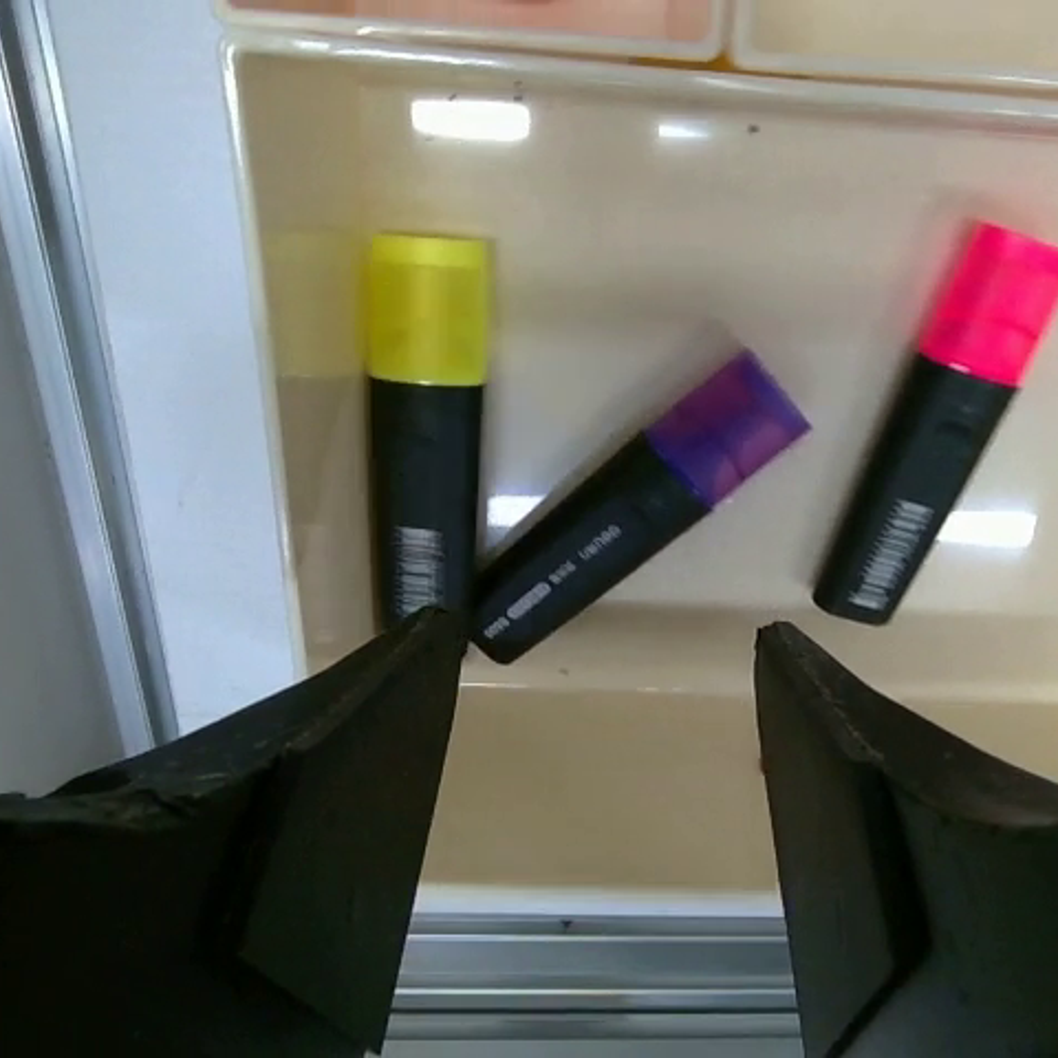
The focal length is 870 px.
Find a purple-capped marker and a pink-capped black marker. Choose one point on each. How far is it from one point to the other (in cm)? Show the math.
Purple-capped marker: at (737, 419), depth ≈ 20.6 cm
Pink-capped black marker: at (1012, 276), depth ≈ 19.5 cm
Offset in the image plane ≈ 6.9 cm
Depth offset = 20.6 - 19.5 = 1.1 cm
Straight-line distance = sqrt(offset in the image plane^2 + depth offset^2) = sqrt(6.9^2 + 1.1^2) = 7.0 cm
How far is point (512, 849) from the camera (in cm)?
20.1
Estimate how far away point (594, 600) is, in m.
0.23
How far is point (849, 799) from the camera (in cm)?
8.5
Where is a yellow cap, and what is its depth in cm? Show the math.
Location: (428, 281)
Edge pixels: (427, 236), (427, 382)
Apparent span = 382 - 236 = 146 px
Physical span ≈ 3.2 cm
Distance = focal length * physical span / apparent span = 870 * 3.2 / 146 = 19.1 cm
